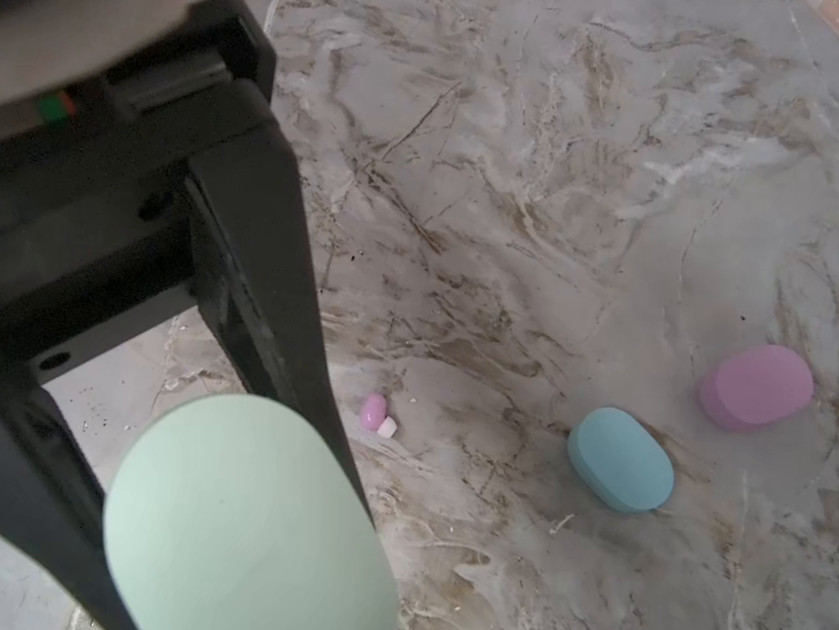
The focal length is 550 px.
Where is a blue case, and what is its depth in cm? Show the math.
Position in the image: (619, 457)
Edge pixels: (590, 488), (652, 436)
Size in the image = sqrt((652 - 590)^2 + (488 - 436)^2) = 81 px
Physical size: about 4.6 cm
Distance = focal length * physical size / size in the image = 550 * 4.6 / 81 = 31.2 cm
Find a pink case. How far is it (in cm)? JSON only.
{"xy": [755, 387], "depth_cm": 32.2}
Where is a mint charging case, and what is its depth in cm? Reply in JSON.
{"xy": [249, 572], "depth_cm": 9.0}
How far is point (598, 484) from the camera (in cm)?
30.9
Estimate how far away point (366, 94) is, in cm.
41.1
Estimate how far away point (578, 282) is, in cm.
36.7
